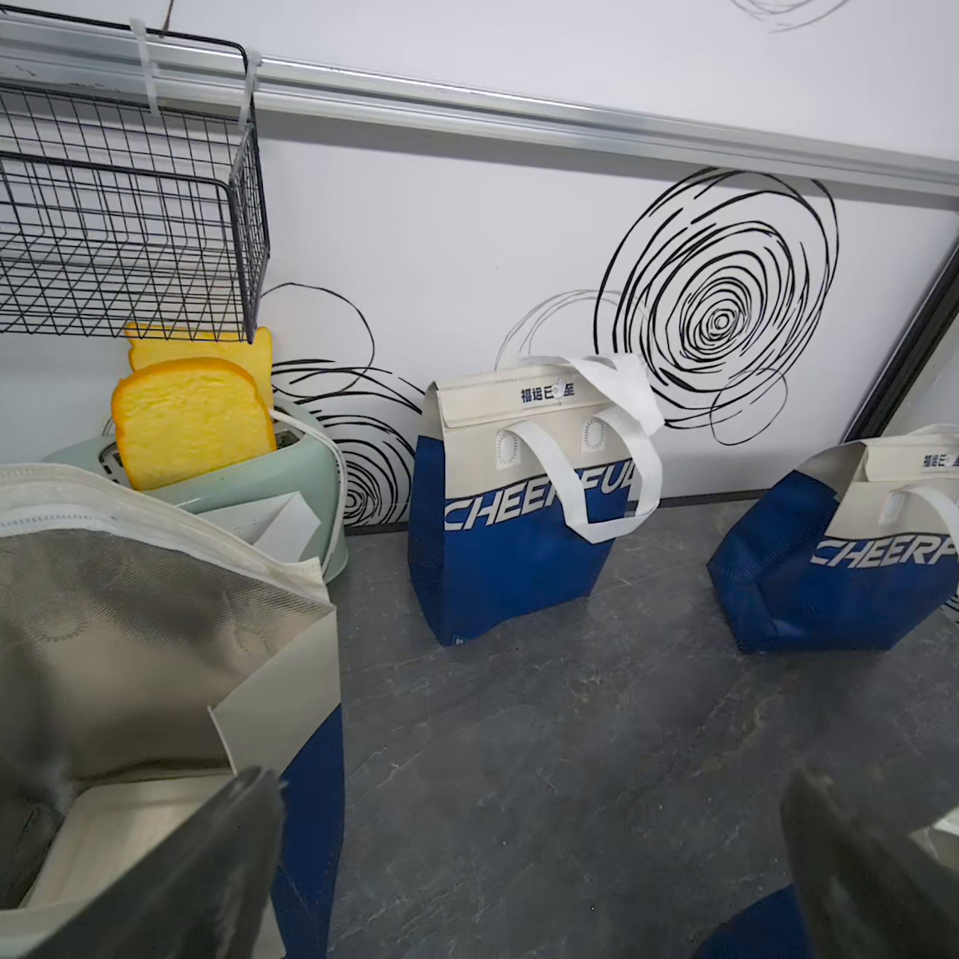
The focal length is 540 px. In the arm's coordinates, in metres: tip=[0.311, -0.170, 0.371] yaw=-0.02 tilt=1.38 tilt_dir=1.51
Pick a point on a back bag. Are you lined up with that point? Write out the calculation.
Back bag: at (514, 506)
Going straight down, the gripper lands: below the image
Error right in the image ~ 0.025 m
Error up in the image ~ 0.308 m
Image right, in the arm's axes = (cos(yaw), sin(yaw)) = (cos(-0.02), sin(-0.02)) = (1.000, -0.020)
Image up, in the arm's axes = (-sin(yaw), cos(yaw)) = (0.020, 1.000)
Move = error right * image right + error up * image up = 0.025 * (1.000, -0.020) + 0.308 * (0.020, 1.000) = (0.031, 0.307) m
Goal = tip + move = (0.311, -0.170) + (0.031, 0.307) = (0.342, 0.137) m
Distance to move = sqrt(0.031**2 + 0.307**2) = 0.309 m
Lined up (within 0.02 m)? 0.309 >= 0.02, so no
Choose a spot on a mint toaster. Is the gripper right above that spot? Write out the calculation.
Mint toaster: at (255, 479)
Going straight down, the gripper lands: below the image
Error right in the image ~ -0.190 m
Error up in the image ~ 0.310 m
Image right, in the arm's axes = (cos(yaw), sin(yaw)) = (cos(-0.02), sin(-0.02)) = (1.000, -0.020)
Image up, in the arm's axes = (-sin(yaw), cos(yaw)) = (0.020, 1.000)
Move = error right * image right + error up * image up = -0.190 * (1.000, -0.020) + 0.310 * (0.020, 1.000) = (-0.184, 0.314) m
Goal = tip + move = (0.311, -0.170) + (-0.184, 0.314) = (0.127, 0.144) m
Distance to move = sqrt((-0.184)**2 + 0.314**2) = 0.364 m
Lined up (within 0.02 m)? 0.364 >= 0.02, so no
